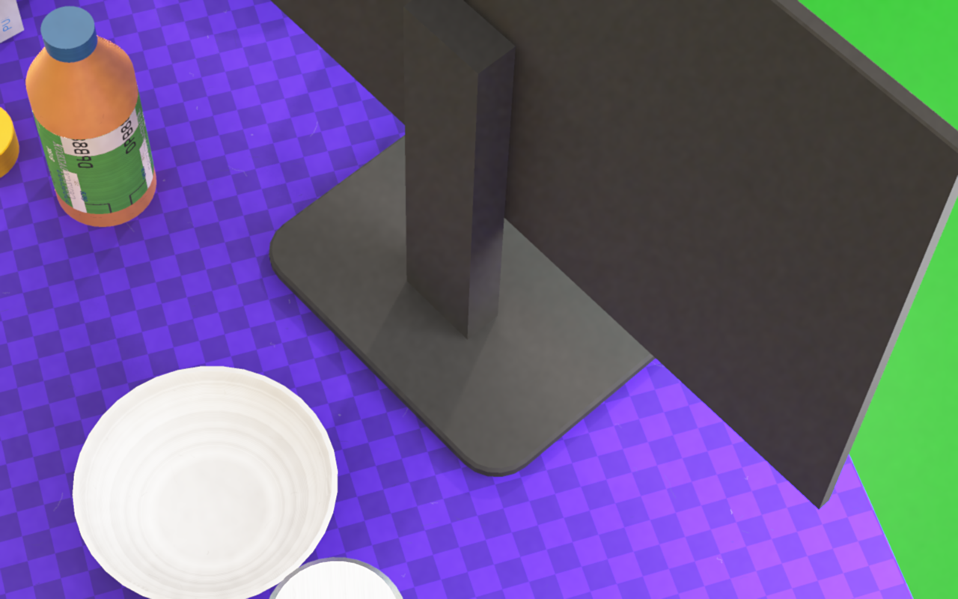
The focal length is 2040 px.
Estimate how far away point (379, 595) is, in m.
1.040
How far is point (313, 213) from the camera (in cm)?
127.1
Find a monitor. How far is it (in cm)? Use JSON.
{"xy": [644, 197], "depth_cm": 99.9}
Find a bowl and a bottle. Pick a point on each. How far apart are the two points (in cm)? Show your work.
Bowl: at (205, 485), depth ~ 118.4 cm
Bottle: at (90, 121), depth ~ 117.7 cm
Offset across the image ~ 22.0 cm
Depth offset = 118.4 - 117.7 = 0.7 cm
Distance = sqrt(offset across the image**2 + depth offset**2) = sqrt(22.0**2 + 0.7**2) = 22.0 cm
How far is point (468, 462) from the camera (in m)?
1.191
